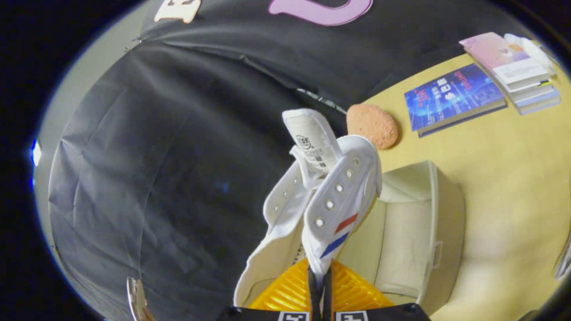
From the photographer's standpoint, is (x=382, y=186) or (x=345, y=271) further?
(x=382, y=186)

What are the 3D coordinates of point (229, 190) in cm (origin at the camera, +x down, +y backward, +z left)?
(10.8, -61.6, 18.9)

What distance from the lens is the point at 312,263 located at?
4.11 inches

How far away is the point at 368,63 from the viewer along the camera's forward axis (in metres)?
0.615

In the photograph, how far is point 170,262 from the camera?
46.4 centimetres

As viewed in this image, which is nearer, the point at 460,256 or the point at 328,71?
the point at 460,256

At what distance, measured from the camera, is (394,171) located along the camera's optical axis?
24.8 cm

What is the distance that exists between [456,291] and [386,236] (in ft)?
0.754

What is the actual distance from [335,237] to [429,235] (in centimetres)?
31.3

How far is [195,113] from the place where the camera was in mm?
645

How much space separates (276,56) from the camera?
0.696m

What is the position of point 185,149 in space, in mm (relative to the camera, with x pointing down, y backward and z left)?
(-52, -606, 349)

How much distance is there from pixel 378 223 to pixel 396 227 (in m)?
0.045

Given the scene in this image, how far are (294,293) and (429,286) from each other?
175mm

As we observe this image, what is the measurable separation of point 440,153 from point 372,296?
0.412 meters

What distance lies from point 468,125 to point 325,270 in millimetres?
447

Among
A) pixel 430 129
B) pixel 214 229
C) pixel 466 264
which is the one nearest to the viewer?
pixel 466 264

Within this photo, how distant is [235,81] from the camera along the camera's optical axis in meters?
0.728

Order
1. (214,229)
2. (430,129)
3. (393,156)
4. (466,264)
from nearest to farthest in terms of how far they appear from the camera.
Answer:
1. (466,264)
2. (430,129)
3. (393,156)
4. (214,229)

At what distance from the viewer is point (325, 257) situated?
10.4 cm

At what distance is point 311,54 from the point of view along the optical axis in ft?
2.141

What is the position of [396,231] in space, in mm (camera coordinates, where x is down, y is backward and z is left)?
(177, -347, -242)

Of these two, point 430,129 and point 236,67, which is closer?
point 430,129
